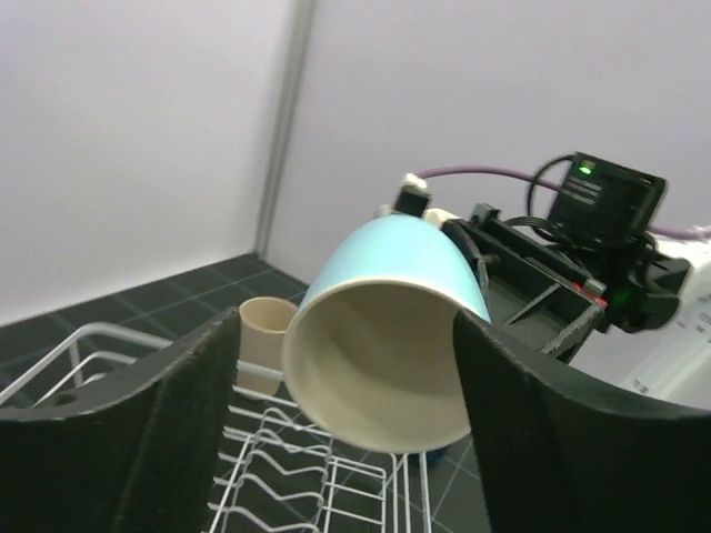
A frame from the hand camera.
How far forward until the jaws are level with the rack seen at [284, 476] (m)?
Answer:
Close to 0.06 m.
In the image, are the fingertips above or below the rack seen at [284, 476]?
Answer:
In the image, the fingertips are above the rack seen at [284, 476].
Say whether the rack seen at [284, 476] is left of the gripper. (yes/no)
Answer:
yes
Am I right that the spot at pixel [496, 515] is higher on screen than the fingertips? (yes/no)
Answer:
No.
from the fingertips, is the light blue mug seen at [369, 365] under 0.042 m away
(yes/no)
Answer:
no
